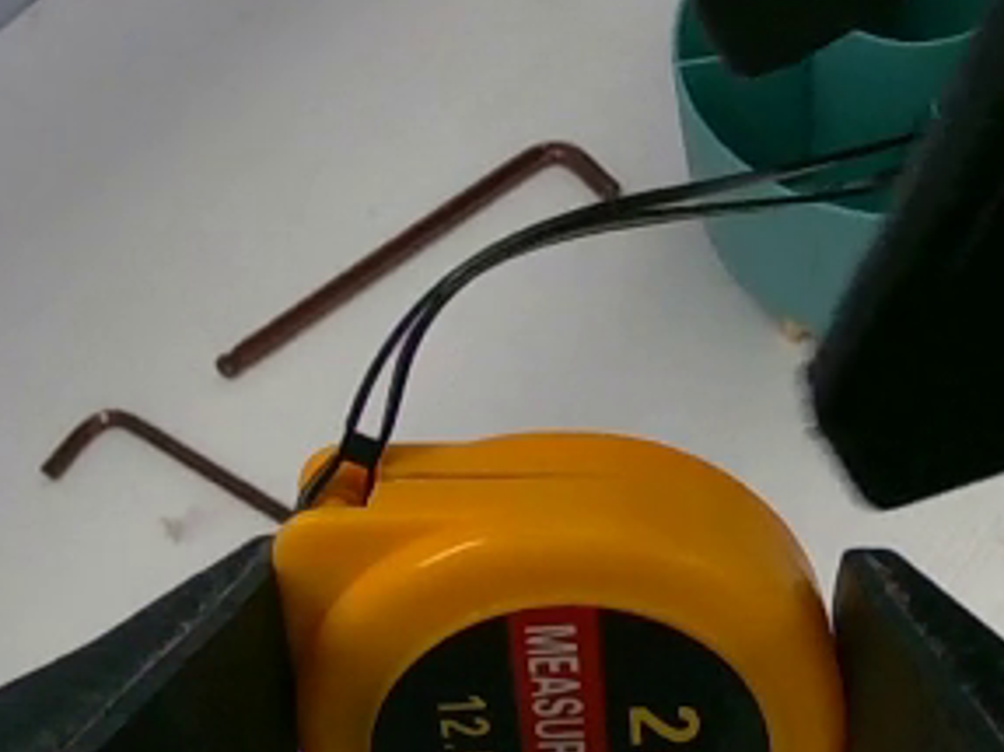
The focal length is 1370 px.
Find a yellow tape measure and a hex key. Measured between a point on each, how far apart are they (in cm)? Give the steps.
Yellow tape measure: pixel (568, 652), depth ≈ 12.6 cm
Hex key: pixel (550, 155), depth ≈ 52.7 cm
Difference across the image ≈ 12.5 cm
Depth difference = 52.7 − 12.6 = 40.1 cm
Distance = √(difference across the image² + depth difference²) = √(12.5² + 40.1²) = 42.0 cm
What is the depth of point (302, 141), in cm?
55.1
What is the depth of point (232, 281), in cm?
51.9
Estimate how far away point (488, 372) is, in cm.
48.5
